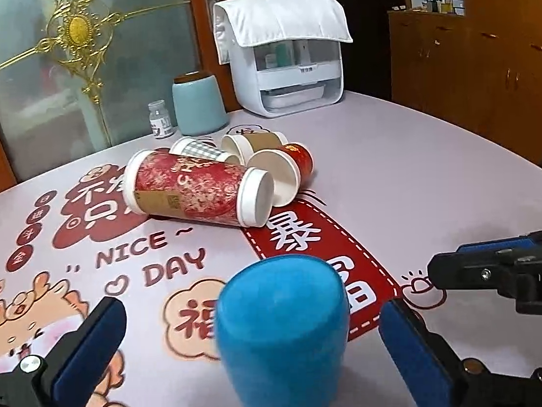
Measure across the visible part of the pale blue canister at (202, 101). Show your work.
Real size ~ 10.9 cm
Edge pixels: (174, 109), (222, 97)
Size in the image = sqrt((222 - 174)**2 + (109 - 97)**2) = 49 px
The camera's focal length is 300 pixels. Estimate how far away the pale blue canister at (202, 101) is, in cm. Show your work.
Distance = focal length * real size / size in the image = 300 * 10.9 / 49 = 66.7 cm
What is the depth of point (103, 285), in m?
0.30
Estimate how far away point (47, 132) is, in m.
0.67
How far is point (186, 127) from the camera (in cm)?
65.2
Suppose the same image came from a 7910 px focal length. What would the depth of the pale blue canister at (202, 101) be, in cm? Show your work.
Distance = focal length * real size / size in the image = 7910 * 10.9 / 49 = 1759.6 cm
